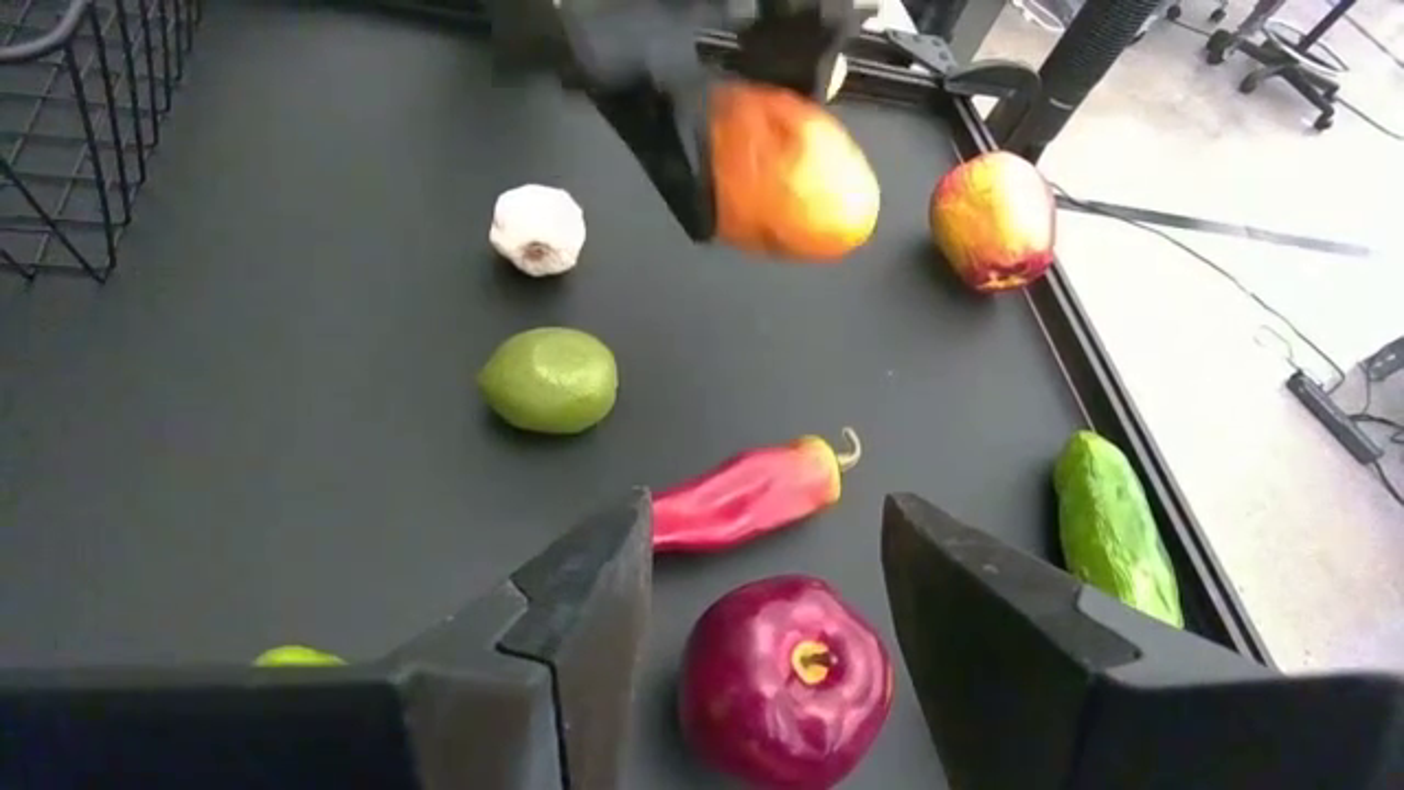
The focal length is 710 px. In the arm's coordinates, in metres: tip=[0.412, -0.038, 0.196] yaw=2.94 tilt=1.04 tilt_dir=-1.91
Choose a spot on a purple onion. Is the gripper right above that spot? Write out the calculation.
Purple onion: at (788, 679)
Going straight down, the gripper lands at: (613, 770)
Offset right in the picture ≈ 0.044 m
Offset up in the picture ≈ 0.015 m
Picture right, in the arm's axes = (cos(yaw), sin(yaw)) = (cos(2.94), sin(2.94)) = (-0.980, 0.200)
Picture up, in the arm's axes = (-sin(yaw), cos(yaw)) = (-0.200, -0.980)
Move = offset right × picture right + offset up × picture up = 0.044 × (-0.980, 0.200) + 0.015 × (-0.200, -0.980) = (-0.046, -0.006) m
New position = tip + move = (0.412, -0.038) + (-0.046, -0.006) = (0.366, -0.044) m
Length of the move = √((-0.046)² + (-0.006)²) = 0.046 m
Lined up (within 0.02 m)? 0.046 ≥ 0.02, so no
